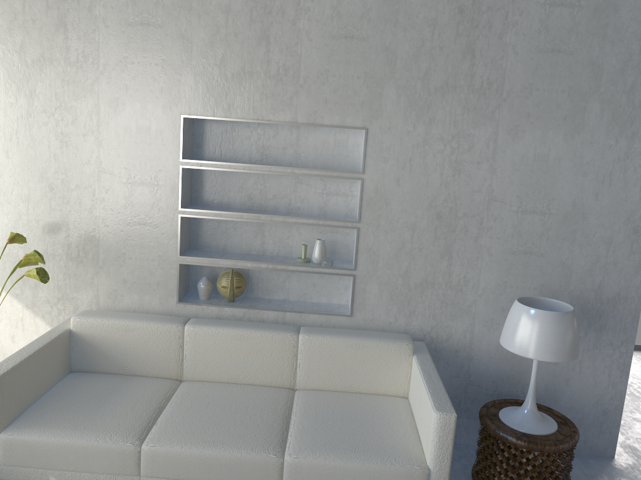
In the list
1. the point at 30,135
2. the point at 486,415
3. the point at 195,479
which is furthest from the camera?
the point at 30,135

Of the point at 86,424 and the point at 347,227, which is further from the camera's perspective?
the point at 347,227

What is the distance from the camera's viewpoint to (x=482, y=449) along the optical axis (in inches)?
104

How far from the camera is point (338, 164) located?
302 centimetres

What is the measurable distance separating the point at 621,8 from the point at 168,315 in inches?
106

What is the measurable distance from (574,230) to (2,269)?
2995 millimetres

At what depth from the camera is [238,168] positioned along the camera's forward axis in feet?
9.26

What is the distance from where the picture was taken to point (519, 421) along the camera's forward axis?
8.51ft

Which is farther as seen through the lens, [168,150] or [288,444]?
[168,150]

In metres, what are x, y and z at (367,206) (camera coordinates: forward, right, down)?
(2.84, 0.24, -0.17)

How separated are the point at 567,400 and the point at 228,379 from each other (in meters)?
1.81

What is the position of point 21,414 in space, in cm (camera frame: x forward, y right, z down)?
(235, -127, 74)

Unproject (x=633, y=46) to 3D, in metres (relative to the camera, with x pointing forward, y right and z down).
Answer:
(2.67, 1.50, -0.93)

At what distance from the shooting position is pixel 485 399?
9.84ft

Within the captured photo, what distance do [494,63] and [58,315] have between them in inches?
102

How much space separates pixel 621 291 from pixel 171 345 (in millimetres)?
2317

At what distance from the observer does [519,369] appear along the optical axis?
296 cm

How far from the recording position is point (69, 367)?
2776 mm

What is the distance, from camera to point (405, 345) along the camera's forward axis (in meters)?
2.72

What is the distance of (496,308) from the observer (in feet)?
9.55

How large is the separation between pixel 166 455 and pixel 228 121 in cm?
170

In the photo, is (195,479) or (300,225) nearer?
(195,479)

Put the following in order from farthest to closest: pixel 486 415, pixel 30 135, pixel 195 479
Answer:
pixel 30 135 → pixel 486 415 → pixel 195 479
